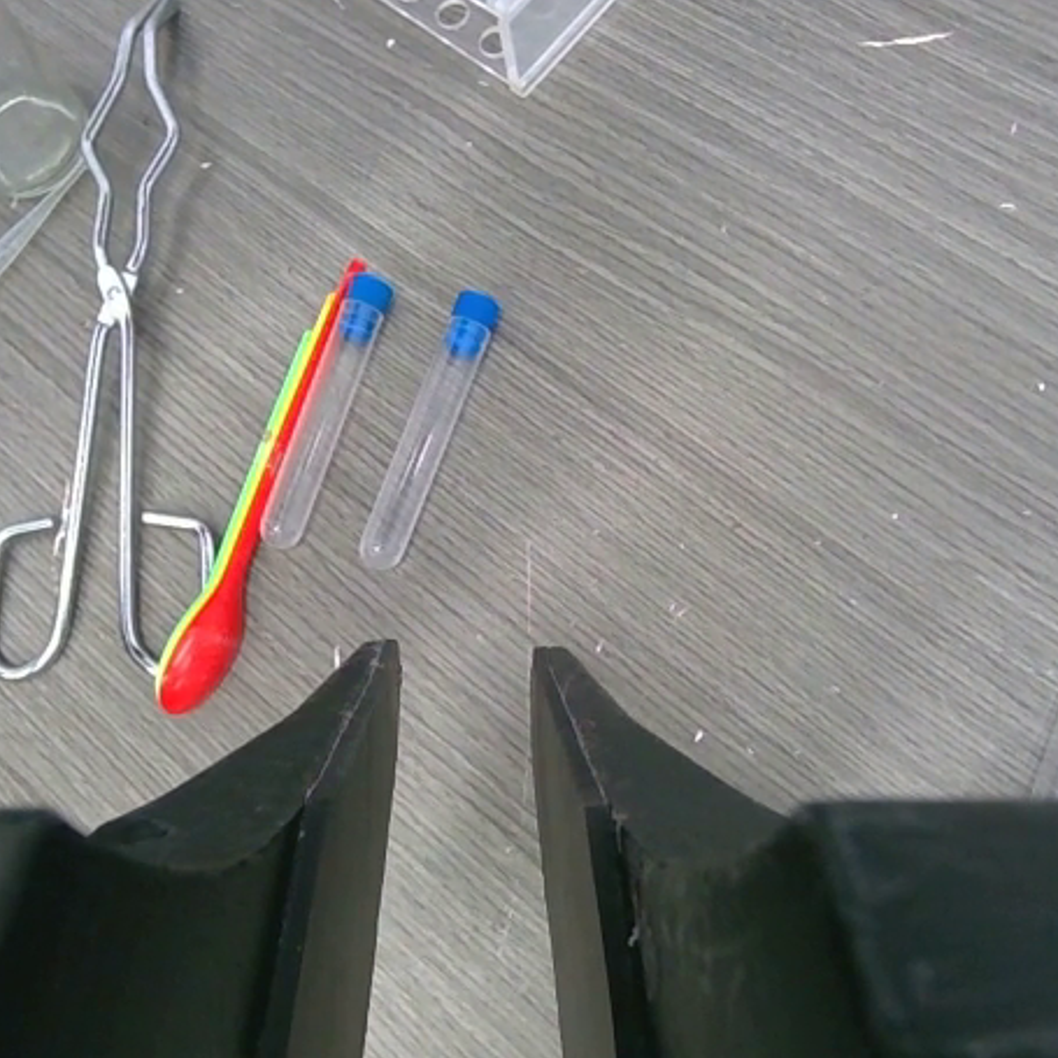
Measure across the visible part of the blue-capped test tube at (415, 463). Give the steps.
Real span ≈ 8.5 cm
Opposite edges: (373, 569), (484, 293)
Span in pixels = √((484 − 373)² + (569 − 293)²) = 297 px
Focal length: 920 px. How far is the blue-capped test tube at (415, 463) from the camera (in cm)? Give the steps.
Distance from the camera = focal length × real span ÷ span in pixels = 920 × 8.5 ÷ 297 = 26.3 cm
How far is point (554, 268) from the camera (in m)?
0.272
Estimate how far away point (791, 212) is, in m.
0.263
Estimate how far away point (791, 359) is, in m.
0.254
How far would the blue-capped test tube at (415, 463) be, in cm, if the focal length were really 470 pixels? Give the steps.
Distance from the camera = focal length × real span ÷ span in pixels = 470 × 8.5 ÷ 297 = 13.5 cm
